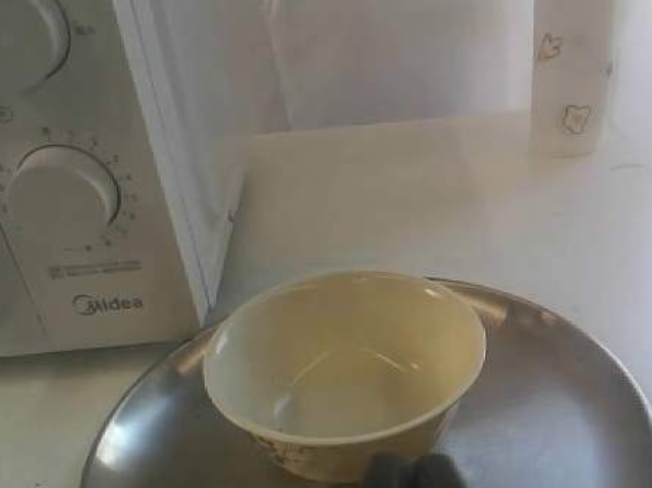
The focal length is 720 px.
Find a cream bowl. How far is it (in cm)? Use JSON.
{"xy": [342, 368], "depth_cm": 40.3}
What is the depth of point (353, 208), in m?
0.62
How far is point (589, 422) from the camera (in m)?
0.36
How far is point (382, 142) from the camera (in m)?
0.75
